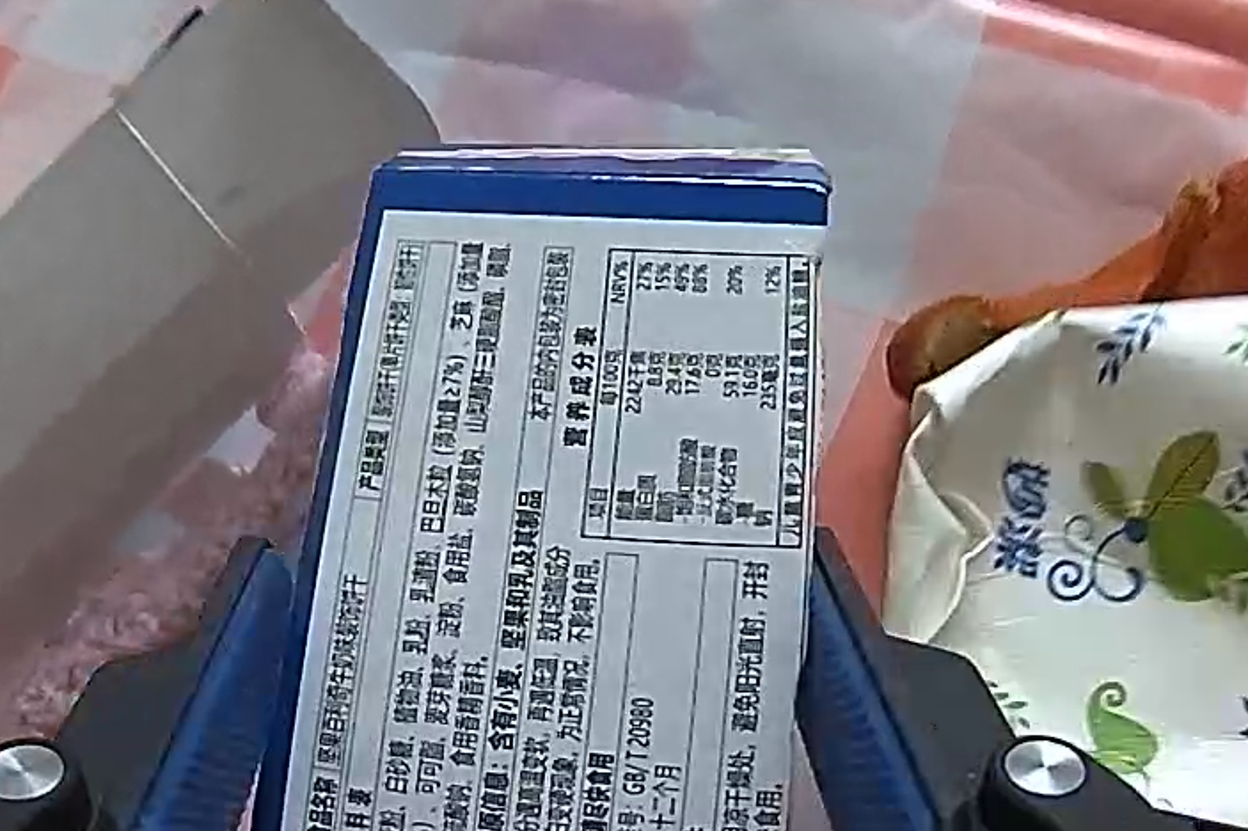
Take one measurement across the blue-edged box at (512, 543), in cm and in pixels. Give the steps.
Actual span ≈ 5.4 cm
Edges: (310, 526), (809, 569)
Apparent span = √((809 − 310)² + (569 − 526)²) = 501 px
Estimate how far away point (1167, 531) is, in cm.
12.5
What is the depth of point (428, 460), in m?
0.120
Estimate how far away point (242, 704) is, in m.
0.095
